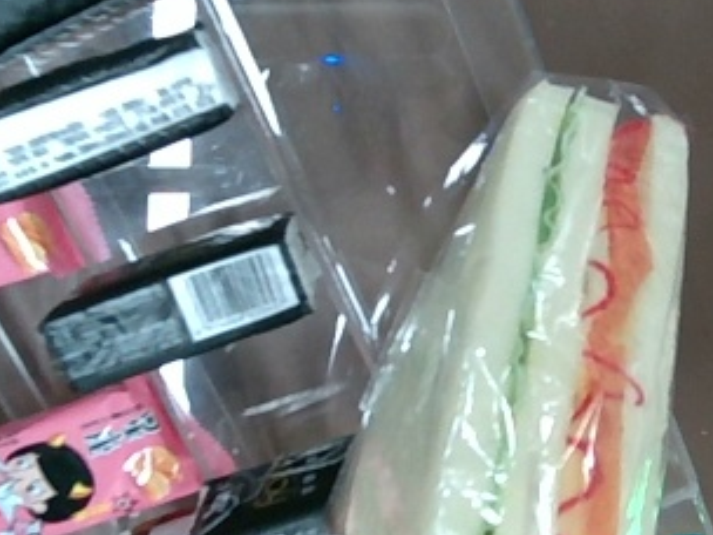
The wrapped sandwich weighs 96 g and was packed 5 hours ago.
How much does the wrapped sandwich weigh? 96 g
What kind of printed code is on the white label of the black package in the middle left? Barcode
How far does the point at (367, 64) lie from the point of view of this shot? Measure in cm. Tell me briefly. Close to 39 centimetres.
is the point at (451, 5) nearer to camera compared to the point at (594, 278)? No
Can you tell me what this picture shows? A plastic-wrapped sandwich lies beside clear plastic holding small black packages and pink snack packets with a cartoon face on one of them.
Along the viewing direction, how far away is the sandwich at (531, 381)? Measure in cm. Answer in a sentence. That's 19 centimetres.
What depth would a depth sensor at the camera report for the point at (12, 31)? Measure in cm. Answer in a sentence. I'd estimate 27 centimetres.
